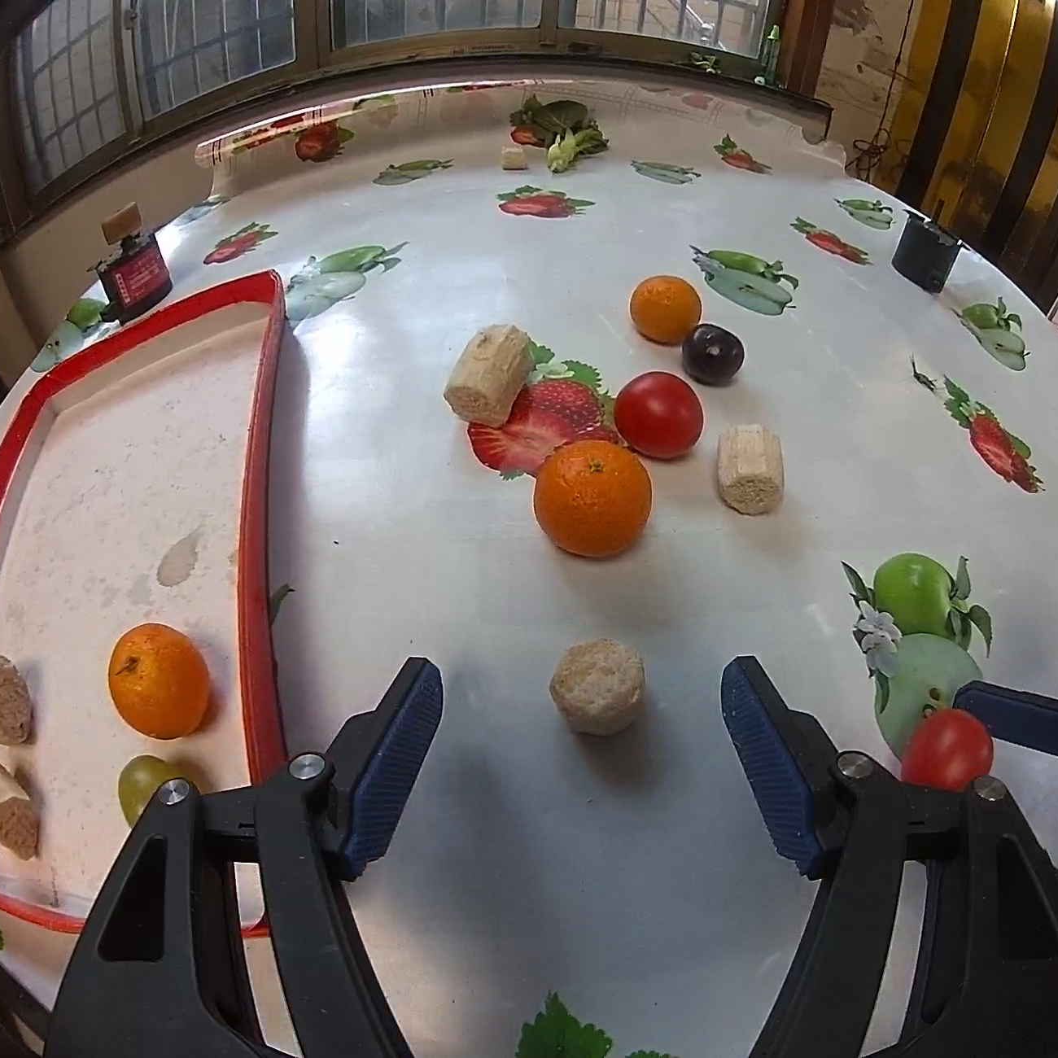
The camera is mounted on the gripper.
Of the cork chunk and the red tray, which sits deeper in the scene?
red tray

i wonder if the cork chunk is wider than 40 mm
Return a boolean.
False

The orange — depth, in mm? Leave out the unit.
96

